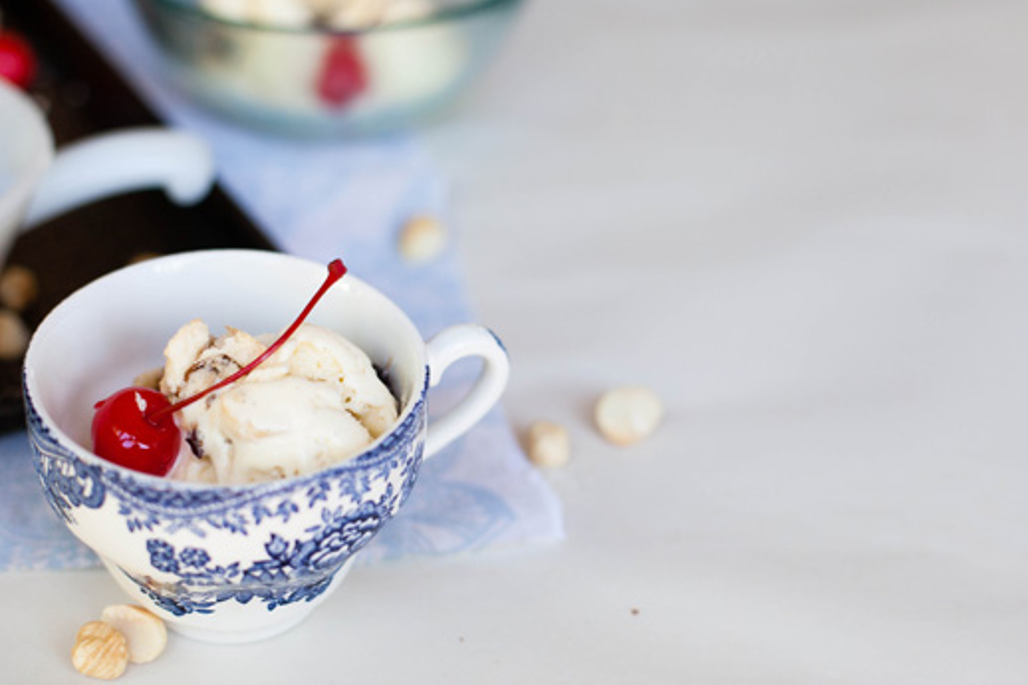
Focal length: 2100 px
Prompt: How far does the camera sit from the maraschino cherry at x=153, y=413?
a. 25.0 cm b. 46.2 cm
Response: b

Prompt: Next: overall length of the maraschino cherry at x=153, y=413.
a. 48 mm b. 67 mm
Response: b

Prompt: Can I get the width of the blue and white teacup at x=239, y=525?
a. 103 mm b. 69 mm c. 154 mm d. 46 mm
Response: a

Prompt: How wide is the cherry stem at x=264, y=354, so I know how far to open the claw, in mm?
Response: 2 mm.

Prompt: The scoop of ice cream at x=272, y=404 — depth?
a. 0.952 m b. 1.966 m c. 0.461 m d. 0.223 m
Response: c

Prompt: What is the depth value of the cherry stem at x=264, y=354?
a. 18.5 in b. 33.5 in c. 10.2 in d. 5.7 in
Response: a

